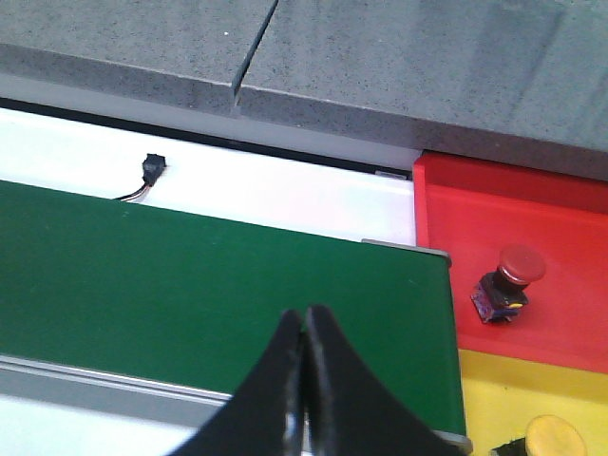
To get to the red tray @ (478, 206), what vertical direction in the photo does the yellow tray @ (507, 391) need to move in?
up
Along the camera's axes, how far is it from the yellow tray @ (507, 391) to the red button @ (522, 265) in each of left/right, up/down and forward/back? Answer in centimeters. Round it.
right: 1, up: 11 and back: 0
If the yellow button @ (552, 436) were pushed to the red tray @ (478, 206), would it move closer to the viewer or farther from the viewer?
farther
Is the red button @ (522, 265) too wide to fit between gripper fingers that open to 2 centimeters? True or false?
true
Relative to the photo, should the yellow button @ (552, 436) be pushed down or up so it arrives at the red button @ (522, 265)?
up
